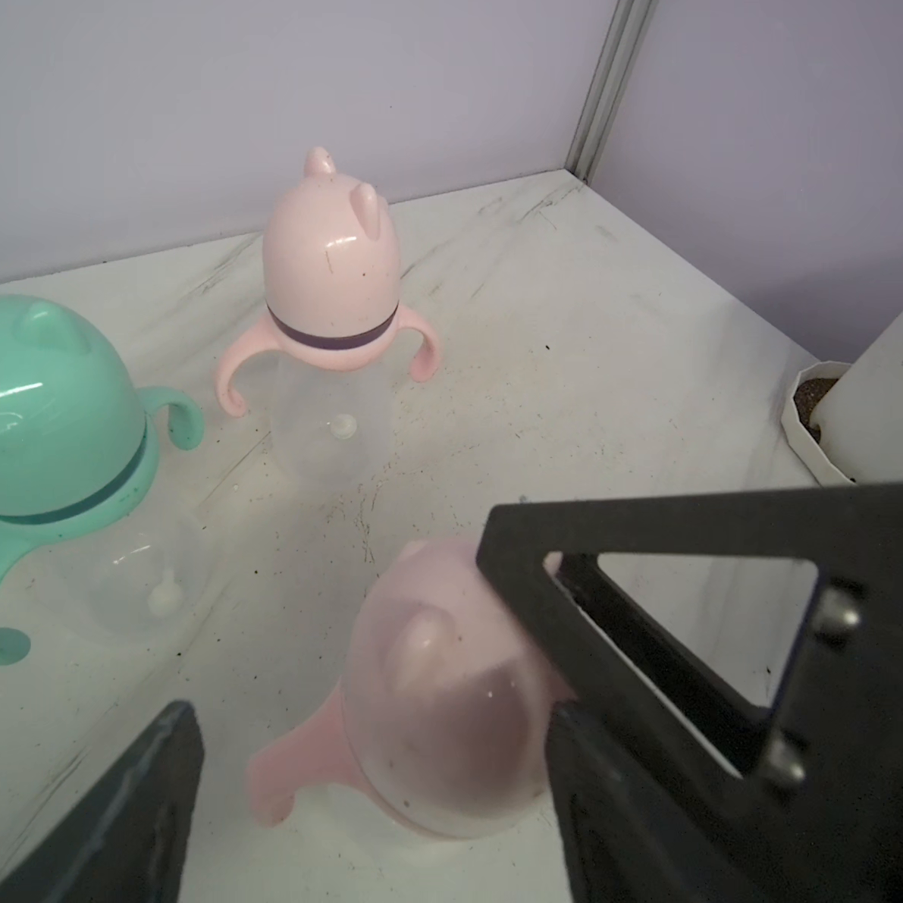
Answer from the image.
Question: Robot: what's my move to the mint bottle at (29,419) in my own frame, on all axes? Give it in cm.
Answer: left by 11.1 / up by 2.1 / forward by 8.4

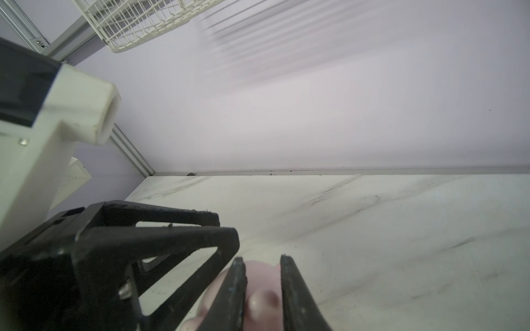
Question: Robot: what's my move to the cap at (264,287) in my own frame, on all axes? Give it in cm.
Answer: right by 0.1 / down by 0.7 / back by 0.5

